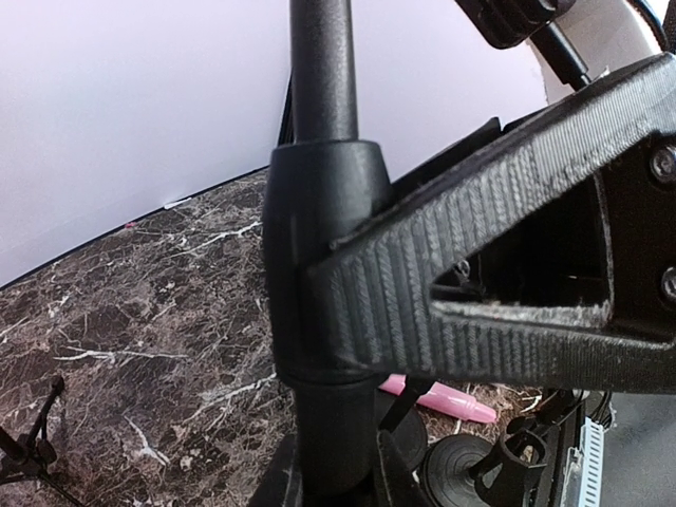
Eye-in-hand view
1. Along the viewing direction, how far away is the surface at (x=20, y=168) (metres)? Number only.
0.362
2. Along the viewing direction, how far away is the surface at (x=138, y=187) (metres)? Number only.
0.580
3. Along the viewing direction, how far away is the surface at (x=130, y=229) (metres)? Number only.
0.553
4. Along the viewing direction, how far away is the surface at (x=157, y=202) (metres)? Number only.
0.637
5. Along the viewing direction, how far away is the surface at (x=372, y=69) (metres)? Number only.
0.722
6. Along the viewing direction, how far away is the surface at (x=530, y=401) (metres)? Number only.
0.432
